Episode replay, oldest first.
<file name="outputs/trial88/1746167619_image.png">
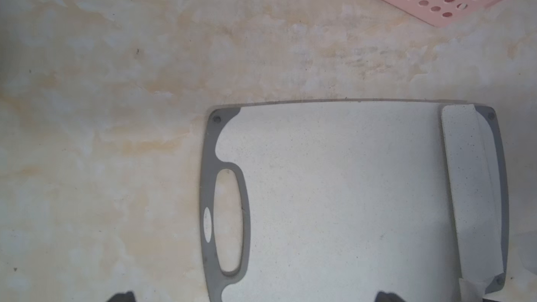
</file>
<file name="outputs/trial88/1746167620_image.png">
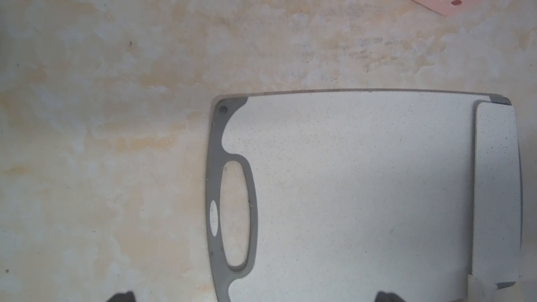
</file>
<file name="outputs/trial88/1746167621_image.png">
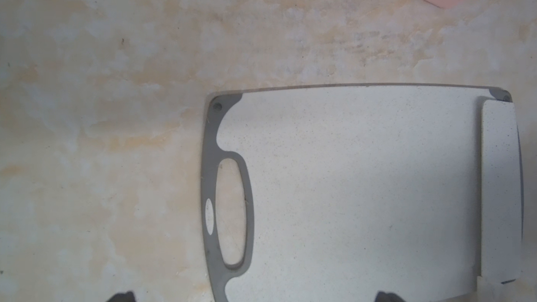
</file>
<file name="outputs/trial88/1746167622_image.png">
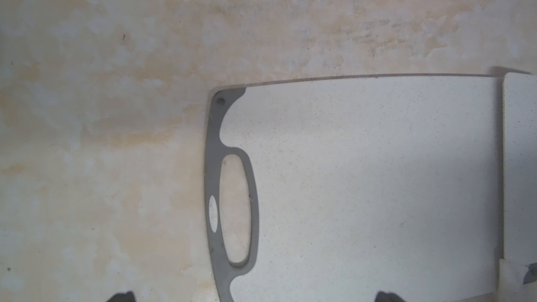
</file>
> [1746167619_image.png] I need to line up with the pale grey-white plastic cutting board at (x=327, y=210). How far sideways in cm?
right by 8.3
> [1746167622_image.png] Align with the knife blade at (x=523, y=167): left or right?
right
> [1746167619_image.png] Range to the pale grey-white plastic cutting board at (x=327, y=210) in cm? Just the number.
25.1
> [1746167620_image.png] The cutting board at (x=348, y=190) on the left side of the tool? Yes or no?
No.
